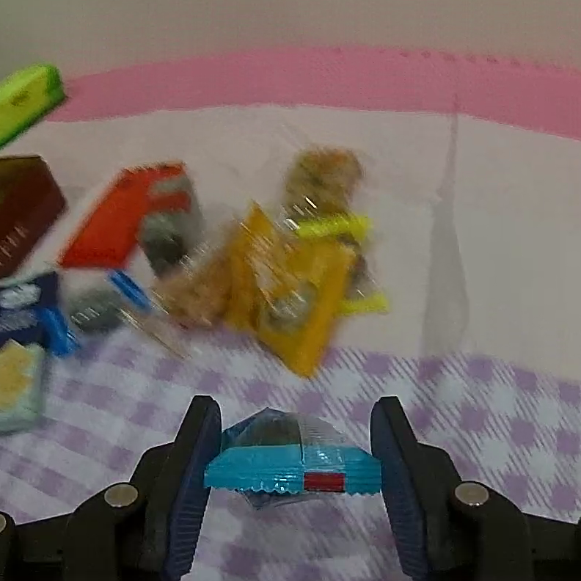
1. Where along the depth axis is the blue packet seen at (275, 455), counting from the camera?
0.090 metres
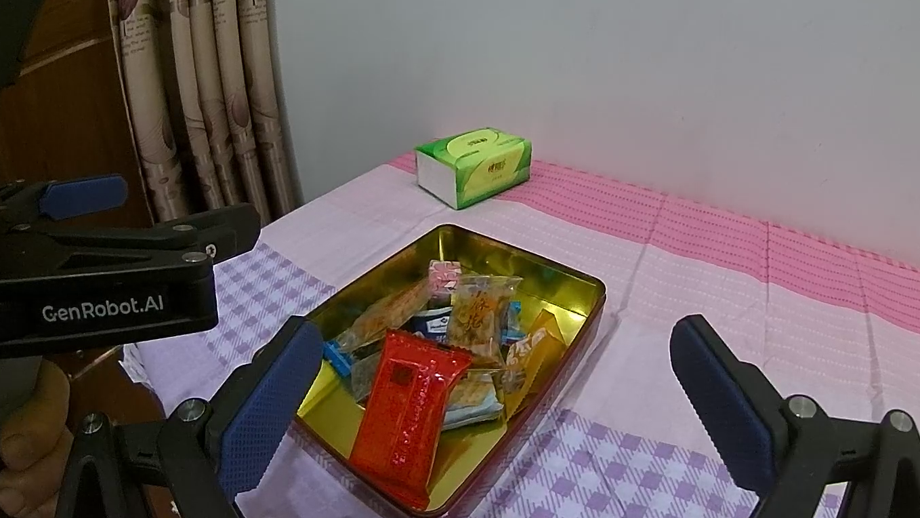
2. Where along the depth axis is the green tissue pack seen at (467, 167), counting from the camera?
0.512 metres
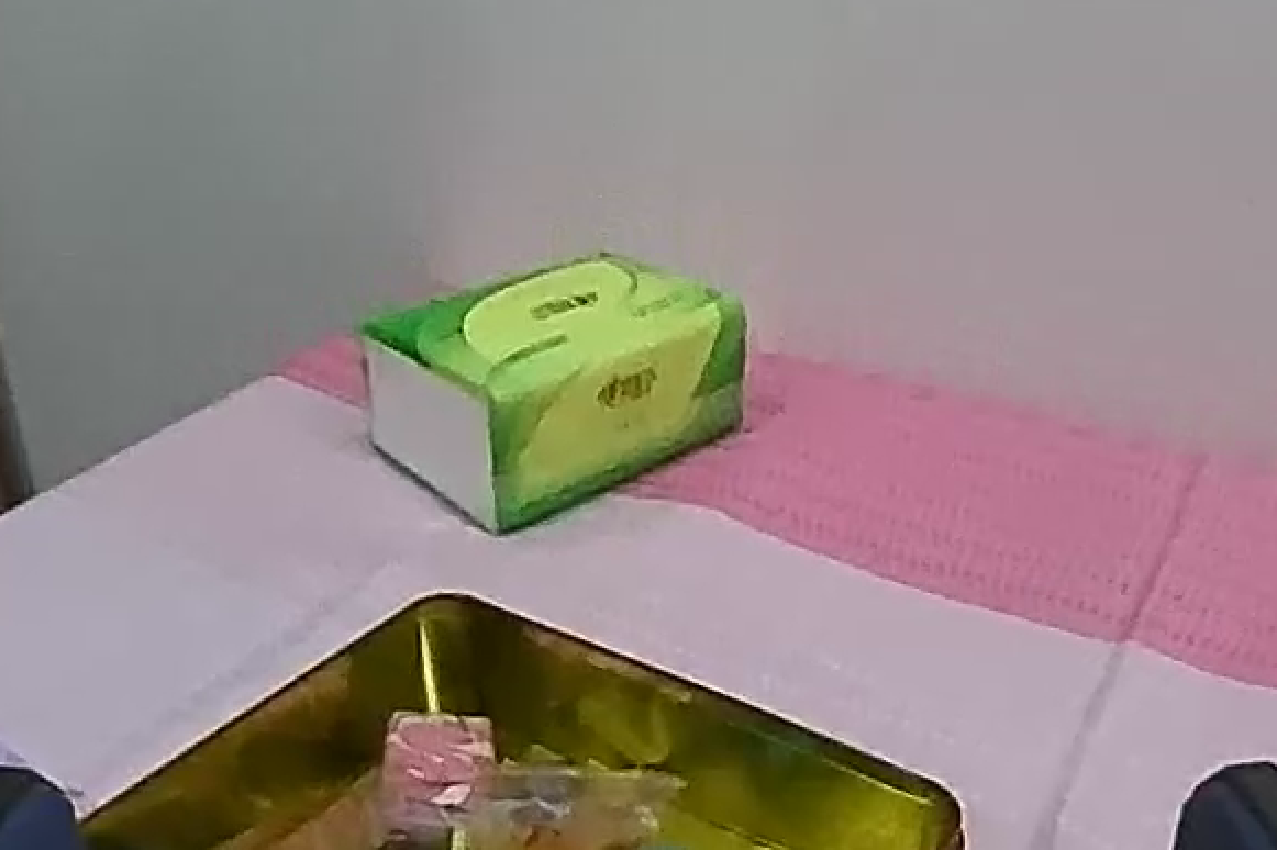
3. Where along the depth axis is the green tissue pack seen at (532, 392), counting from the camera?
0.505 metres
